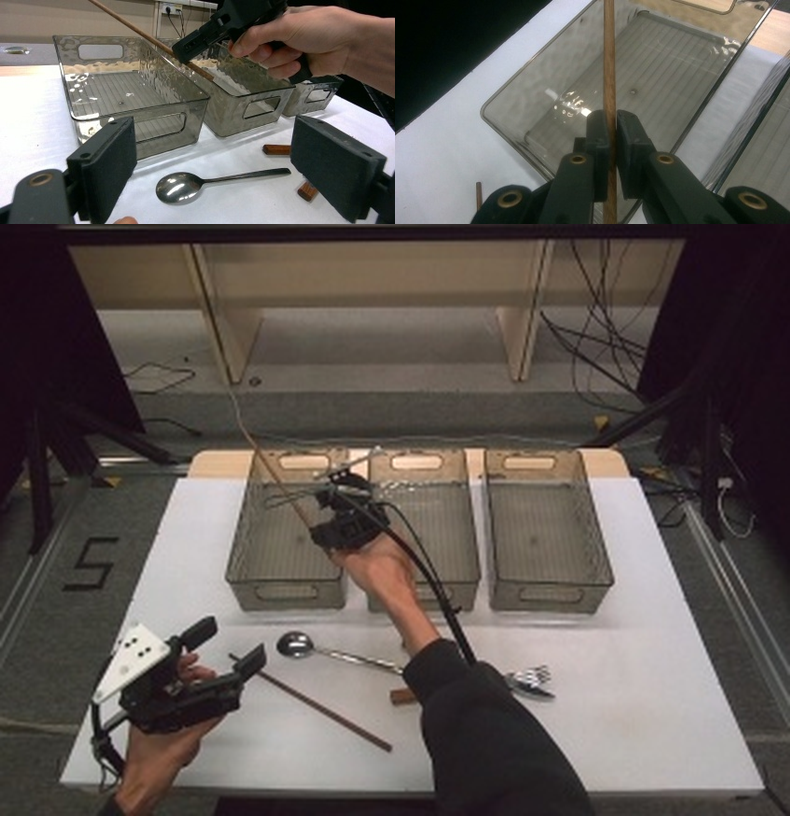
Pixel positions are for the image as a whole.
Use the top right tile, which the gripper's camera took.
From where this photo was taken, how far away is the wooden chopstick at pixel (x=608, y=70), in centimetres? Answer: Approx. 9.4cm
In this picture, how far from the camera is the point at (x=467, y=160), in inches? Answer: Approx. 9.8in
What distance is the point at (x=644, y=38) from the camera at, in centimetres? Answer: Approx. 27.8cm
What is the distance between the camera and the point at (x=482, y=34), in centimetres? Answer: Approx. 34.5cm
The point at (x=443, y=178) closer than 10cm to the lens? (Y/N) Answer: N
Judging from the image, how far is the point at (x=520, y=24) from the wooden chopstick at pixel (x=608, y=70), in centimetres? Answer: Approx. 31.4cm
